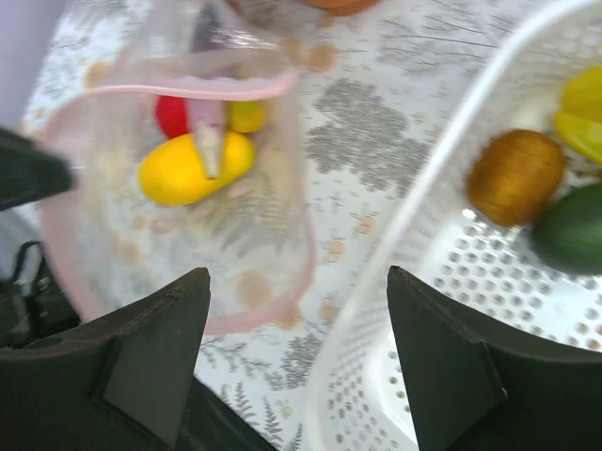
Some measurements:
more distant of the spot at pixel (101, 173) / the spot at pixel (482, 59) = The spot at pixel (101, 173)
the purple eggplant at pixel (207, 141) ↔ the white basket at pixel (404, 225) distance = 0.175 m
the red round fruit at pixel (171, 115) range from camera = 0.345 m
